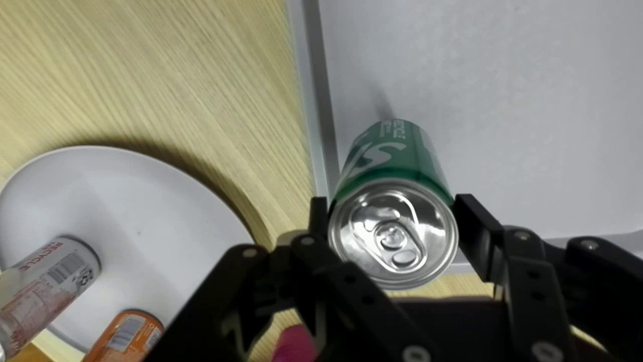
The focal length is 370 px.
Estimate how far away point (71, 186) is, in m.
0.329
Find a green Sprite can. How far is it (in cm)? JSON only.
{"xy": [392, 225], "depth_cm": 15.2}
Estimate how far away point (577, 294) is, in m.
0.116
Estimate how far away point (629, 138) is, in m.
0.277
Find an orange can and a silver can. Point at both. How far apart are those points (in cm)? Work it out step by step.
Orange can: pixel (128, 338), depth ≈ 35.2 cm
Silver can: pixel (54, 274), depth ≈ 31.2 cm
Offset in the image plane ≈ 8.3 cm
Depth offset = 35.2 - 31.2 = 4.0 cm
Straight-line distance = √(offset in the image plane² + depth offset²) = √(8.3² + 4.0²) = 9.2 cm
